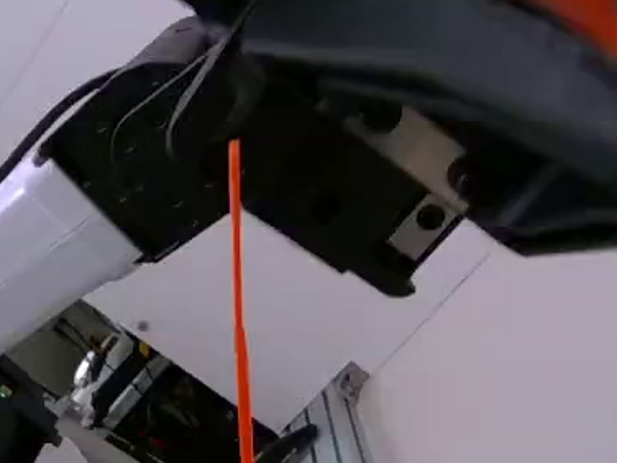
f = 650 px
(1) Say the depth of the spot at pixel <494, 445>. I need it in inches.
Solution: Its depth is about 24.8 inches.
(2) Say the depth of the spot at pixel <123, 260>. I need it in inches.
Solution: 9.3 inches, roughly.
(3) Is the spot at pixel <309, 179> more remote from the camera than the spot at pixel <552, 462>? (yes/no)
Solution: no
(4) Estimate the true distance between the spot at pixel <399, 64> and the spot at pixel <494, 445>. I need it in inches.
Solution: About 24.5 inches, straight-line.
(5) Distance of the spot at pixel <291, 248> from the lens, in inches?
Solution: Maybe 33.2 inches.
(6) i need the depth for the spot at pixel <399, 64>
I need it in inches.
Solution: Roughly 3.0 inches.
